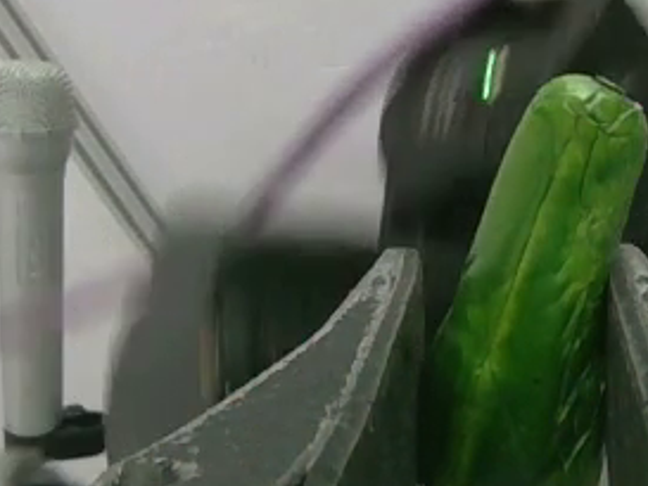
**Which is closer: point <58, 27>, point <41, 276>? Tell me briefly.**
Point <41, 276>.

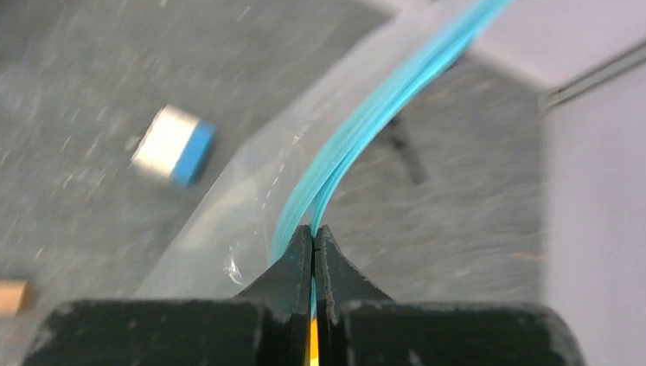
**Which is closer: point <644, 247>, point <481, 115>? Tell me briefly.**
Point <644, 247>.

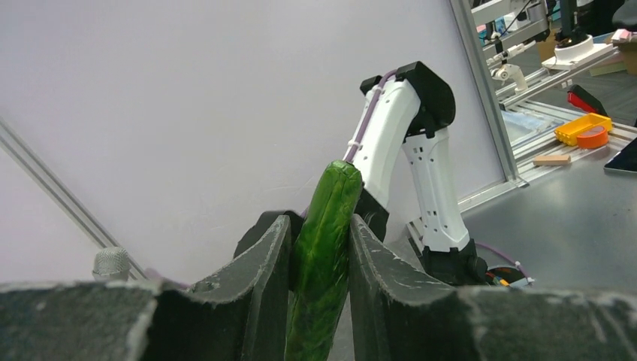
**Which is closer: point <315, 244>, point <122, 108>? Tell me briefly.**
Point <315, 244>.

